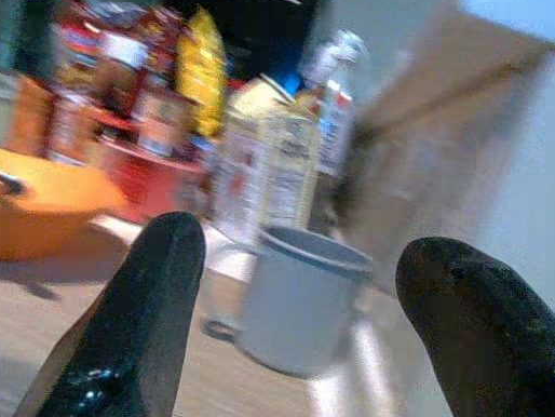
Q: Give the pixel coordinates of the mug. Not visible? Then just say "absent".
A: [296, 297]
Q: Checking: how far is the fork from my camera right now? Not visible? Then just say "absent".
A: absent
